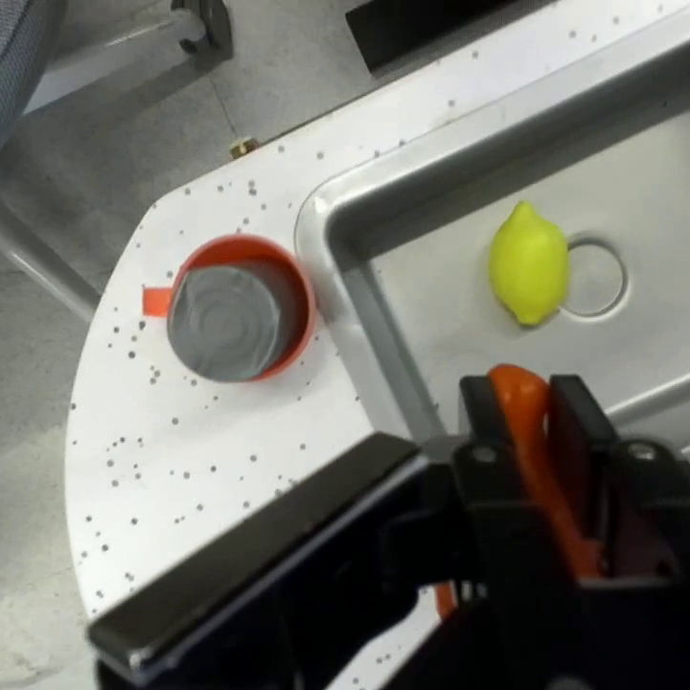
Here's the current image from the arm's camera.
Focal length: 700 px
please estimate depth for the yellow lemon
(Unit: mm) Use a full sentence.
In camera coordinates, the yellow lemon has a depth of 336 millimetres.
will need to grip the yellow lemon, how wide is it
(Unit: mm) Use a full sentence.
Measured across, the yellow lemon comes to 46 millimetres.
